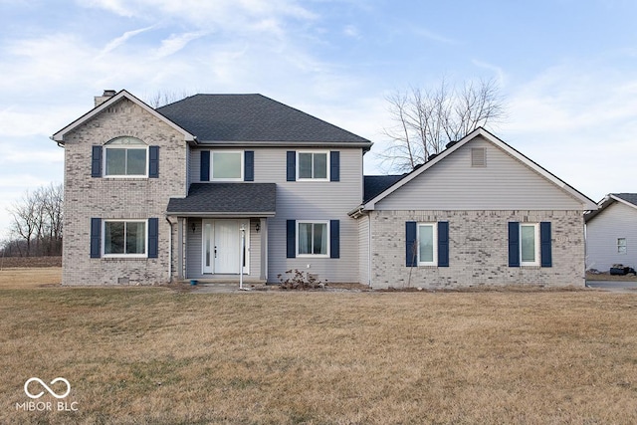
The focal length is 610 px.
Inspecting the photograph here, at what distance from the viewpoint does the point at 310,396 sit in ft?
24.8

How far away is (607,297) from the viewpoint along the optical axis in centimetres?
1686

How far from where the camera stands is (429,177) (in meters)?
19.8

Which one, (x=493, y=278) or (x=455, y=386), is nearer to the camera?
(x=455, y=386)

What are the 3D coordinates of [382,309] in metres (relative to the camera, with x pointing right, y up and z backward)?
(1.52, -2.28, -14.30)

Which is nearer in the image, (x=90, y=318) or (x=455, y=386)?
(x=455, y=386)

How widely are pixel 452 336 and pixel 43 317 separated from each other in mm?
8718

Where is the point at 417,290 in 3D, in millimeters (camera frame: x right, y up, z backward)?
(3118, -2444, -19078)

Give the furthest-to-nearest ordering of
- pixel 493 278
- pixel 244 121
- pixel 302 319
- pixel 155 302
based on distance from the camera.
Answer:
pixel 244 121, pixel 493 278, pixel 155 302, pixel 302 319

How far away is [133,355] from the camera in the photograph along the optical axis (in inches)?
389

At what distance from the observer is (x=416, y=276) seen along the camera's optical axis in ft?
64.2

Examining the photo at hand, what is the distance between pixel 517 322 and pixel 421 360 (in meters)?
3.98

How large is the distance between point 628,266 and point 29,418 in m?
33.2

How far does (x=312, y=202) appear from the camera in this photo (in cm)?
2223

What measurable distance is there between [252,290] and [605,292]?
10818 millimetres

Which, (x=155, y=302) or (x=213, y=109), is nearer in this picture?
(x=155, y=302)

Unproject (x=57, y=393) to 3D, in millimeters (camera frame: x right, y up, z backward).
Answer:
(-3337, -2313, -7738)

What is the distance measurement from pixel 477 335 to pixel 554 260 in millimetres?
9999

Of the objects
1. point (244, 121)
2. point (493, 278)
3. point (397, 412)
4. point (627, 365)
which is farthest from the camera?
point (244, 121)

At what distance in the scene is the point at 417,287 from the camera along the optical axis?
19.5 meters

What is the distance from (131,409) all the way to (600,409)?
5.45 meters

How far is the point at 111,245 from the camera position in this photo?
20906 mm

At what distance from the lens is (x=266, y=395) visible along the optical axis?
7641 millimetres
